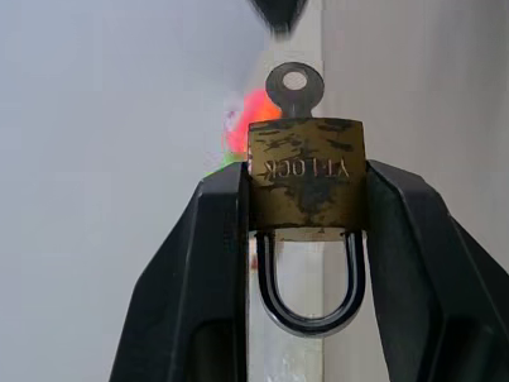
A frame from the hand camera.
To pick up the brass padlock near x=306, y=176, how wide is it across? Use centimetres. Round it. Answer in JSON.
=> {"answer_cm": 2}
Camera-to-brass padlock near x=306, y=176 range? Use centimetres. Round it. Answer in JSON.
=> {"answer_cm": 9}
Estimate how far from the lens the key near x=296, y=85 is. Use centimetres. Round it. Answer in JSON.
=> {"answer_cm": 11}
